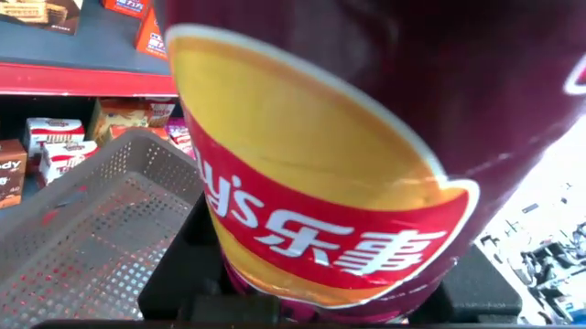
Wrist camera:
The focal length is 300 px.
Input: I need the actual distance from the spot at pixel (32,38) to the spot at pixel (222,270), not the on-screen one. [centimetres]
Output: 49.6
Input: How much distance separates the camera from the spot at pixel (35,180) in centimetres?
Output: 63.1
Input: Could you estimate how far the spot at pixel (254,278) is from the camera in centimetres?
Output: 6.8
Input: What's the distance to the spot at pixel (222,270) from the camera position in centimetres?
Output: 7.8
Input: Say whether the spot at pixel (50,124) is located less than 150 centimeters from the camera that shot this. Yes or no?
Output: Yes.
